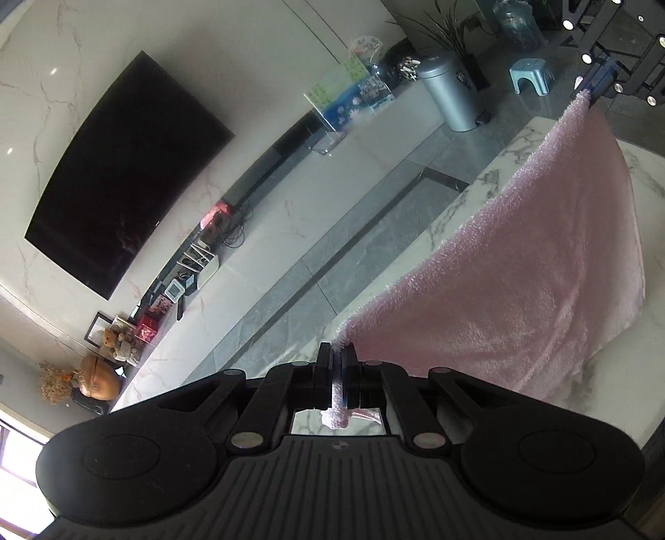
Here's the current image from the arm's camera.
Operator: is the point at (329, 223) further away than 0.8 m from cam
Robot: yes
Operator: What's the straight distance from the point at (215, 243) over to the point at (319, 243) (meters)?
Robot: Roughly 0.60 m in a straight line.
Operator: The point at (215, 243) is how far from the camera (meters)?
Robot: It's 1.67 m away.
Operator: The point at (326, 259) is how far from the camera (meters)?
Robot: The depth is 1.51 m.
